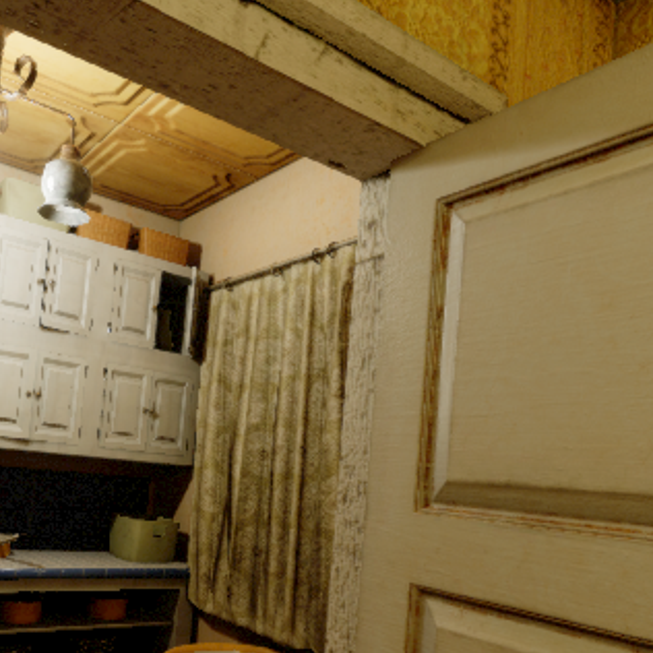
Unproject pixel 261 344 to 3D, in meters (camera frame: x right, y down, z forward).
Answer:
(-0.33, 0.09, 3.20)

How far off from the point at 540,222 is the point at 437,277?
24 cm

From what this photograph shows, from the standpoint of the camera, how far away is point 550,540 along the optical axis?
1232 mm

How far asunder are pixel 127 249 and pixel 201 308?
20.9 inches

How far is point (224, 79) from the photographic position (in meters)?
1.41

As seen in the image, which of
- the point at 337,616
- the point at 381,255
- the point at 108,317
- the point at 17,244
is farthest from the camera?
the point at 108,317

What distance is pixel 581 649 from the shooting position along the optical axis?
1.16m

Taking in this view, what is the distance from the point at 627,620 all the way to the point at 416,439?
0.52 metres

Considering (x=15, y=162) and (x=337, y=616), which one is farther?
(x=15, y=162)

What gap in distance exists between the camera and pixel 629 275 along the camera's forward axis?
1.26 metres

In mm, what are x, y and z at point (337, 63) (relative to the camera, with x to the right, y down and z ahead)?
(5, -533, 1506)

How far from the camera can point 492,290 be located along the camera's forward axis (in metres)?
1.45

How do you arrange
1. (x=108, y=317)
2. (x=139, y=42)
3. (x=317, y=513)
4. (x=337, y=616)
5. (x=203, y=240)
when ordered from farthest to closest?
(x=203, y=240) > (x=108, y=317) > (x=317, y=513) > (x=337, y=616) > (x=139, y=42)

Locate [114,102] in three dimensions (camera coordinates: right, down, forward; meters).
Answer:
(-0.96, -0.98, 3.00)

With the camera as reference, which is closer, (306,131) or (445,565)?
(445,565)

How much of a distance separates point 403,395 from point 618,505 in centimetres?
50

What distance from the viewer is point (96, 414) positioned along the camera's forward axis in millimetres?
3235

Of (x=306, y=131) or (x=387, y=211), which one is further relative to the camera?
(x=387, y=211)

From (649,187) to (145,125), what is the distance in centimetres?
246

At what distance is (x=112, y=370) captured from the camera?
333 centimetres

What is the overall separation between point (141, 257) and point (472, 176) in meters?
2.39

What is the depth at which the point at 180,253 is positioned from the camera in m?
3.86

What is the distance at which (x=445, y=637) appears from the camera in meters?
1.32
